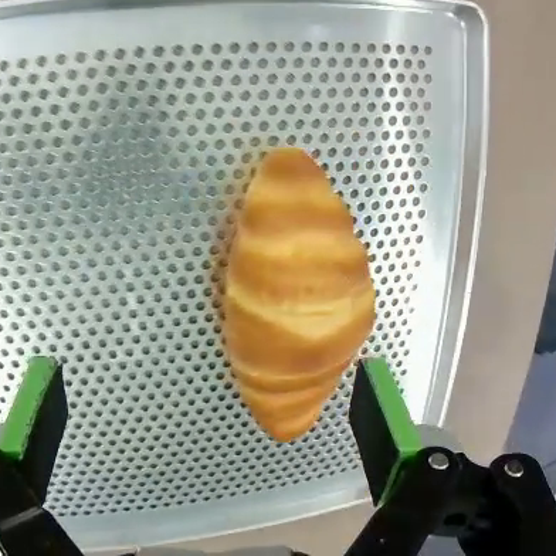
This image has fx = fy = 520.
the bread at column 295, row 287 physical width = 6.7 centimeters
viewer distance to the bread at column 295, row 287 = 20.3 centimeters
